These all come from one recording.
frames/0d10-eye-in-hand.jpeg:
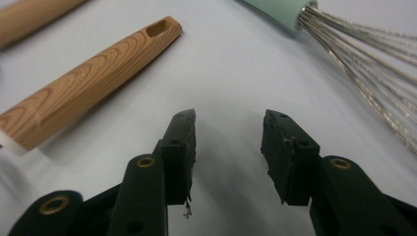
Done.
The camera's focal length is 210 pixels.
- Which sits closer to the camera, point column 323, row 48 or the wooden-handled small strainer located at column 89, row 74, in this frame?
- The wooden-handled small strainer located at column 89, row 74 is nearer the lens.
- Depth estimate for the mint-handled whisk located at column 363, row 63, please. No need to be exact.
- 14cm from the camera.
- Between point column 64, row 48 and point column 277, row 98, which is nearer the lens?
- The closer one is point column 277, row 98.
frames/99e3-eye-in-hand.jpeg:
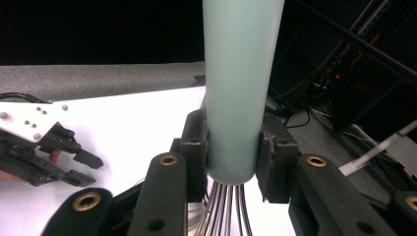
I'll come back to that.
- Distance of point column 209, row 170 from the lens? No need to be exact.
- Its depth is about 10cm.
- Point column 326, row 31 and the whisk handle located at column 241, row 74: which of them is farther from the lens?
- It would be point column 326, row 31.
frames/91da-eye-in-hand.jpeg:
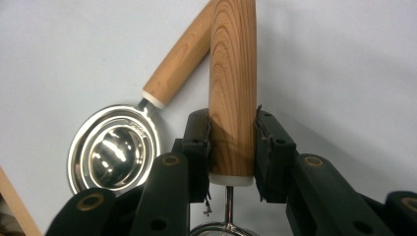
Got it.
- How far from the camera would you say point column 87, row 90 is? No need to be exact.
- 18cm.
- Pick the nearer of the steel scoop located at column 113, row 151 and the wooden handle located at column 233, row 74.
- The closer one is the wooden handle.
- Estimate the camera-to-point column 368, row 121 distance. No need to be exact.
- I'd estimate 12cm.
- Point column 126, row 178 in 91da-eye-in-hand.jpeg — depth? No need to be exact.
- Maybe 14cm.
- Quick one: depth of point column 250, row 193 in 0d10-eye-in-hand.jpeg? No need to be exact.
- Point column 250, row 193 in 0d10-eye-in-hand.jpeg sits about 11cm away.
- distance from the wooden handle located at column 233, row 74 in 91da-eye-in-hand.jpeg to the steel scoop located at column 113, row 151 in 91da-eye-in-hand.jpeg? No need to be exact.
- Around 10cm.
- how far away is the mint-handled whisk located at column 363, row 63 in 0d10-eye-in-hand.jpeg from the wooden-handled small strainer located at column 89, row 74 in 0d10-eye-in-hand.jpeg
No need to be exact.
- They're about 17cm apart.
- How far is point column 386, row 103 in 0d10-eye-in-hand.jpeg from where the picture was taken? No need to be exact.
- Looks like 13cm.
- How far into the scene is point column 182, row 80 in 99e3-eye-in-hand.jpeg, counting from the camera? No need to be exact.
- 151cm from the camera.
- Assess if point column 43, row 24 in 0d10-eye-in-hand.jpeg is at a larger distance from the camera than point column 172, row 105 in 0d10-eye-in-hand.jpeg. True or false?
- True
